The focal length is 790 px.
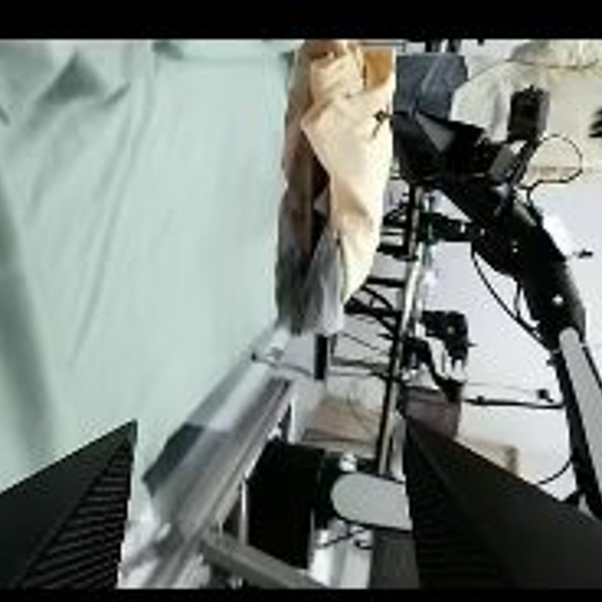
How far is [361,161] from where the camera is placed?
926 mm

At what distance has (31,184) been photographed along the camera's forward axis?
1.161ft

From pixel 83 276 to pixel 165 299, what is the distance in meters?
0.125

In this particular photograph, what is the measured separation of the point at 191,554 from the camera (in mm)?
663

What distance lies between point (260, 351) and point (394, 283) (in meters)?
2.069

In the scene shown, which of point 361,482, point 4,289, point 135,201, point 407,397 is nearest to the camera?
point 4,289

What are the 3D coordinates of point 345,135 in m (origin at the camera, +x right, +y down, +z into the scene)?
(0.050, -0.188, 0.903)

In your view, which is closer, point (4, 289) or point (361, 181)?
point (4, 289)

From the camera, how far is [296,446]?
2.813 feet

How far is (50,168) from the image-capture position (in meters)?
0.368

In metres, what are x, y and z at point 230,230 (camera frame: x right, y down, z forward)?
(-0.058, -0.058, 0.654)

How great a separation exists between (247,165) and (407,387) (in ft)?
7.652

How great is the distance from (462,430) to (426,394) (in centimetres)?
50.9

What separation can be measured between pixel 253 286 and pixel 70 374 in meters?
0.357

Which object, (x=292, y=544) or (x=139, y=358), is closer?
(x=139, y=358)

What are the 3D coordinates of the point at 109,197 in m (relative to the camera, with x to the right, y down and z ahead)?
(-0.105, -0.057, 0.428)

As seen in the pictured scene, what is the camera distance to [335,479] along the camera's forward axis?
0.808 meters

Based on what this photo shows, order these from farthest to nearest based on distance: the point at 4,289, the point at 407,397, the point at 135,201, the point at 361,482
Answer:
the point at 407,397, the point at 361,482, the point at 135,201, the point at 4,289

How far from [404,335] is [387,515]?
1.906m

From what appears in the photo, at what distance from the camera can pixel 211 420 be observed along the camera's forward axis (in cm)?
70.0

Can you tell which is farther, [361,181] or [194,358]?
[361,181]

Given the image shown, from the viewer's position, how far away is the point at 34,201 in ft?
1.172

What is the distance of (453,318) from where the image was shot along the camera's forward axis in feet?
9.765
